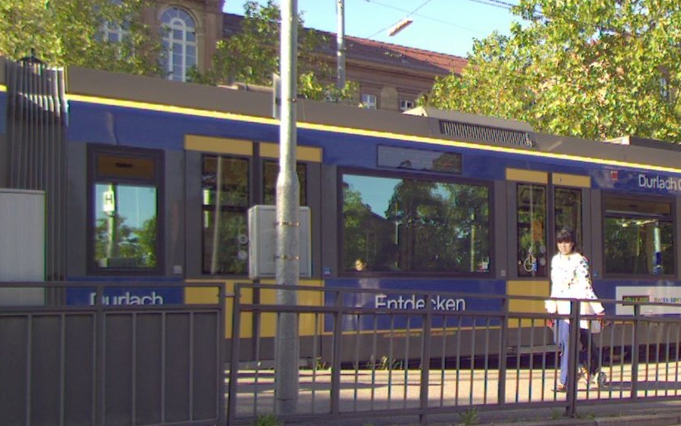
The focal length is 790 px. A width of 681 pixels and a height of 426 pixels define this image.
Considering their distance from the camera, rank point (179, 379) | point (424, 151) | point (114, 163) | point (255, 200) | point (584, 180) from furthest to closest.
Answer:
1. point (584, 180)
2. point (424, 151)
3. point (114, 163)
4. point (255, 200)
5. point (179, 379)

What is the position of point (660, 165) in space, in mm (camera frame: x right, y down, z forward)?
(5062, -747, 11901)

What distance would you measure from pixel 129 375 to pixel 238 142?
4.55 metres

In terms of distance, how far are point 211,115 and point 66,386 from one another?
184 inches

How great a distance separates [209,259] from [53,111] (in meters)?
2.00

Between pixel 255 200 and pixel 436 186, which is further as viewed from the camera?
pixel 436 186

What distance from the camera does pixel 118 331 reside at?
489 cm

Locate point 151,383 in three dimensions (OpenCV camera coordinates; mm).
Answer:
(-1104, 986, 4946)

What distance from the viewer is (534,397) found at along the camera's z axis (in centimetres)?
694

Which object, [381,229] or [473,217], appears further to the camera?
[381,229]

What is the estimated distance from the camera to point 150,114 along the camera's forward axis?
28.6 ft

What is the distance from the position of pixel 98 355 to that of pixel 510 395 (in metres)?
3.72

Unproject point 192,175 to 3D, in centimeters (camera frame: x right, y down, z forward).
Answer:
(-195, -47, 1135)

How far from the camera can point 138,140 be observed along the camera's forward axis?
339 inches

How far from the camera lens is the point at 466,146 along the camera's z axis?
10.3 m

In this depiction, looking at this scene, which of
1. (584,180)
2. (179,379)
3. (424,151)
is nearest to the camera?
(179,379)

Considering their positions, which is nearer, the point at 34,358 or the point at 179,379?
the point at 34,358

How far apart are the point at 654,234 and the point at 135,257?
7.70 m

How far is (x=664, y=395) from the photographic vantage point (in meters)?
7.06

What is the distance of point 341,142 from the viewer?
9609mm

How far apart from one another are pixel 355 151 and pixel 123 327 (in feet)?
17.1

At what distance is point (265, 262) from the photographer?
18.8 feet

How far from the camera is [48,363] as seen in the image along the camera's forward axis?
471 cm
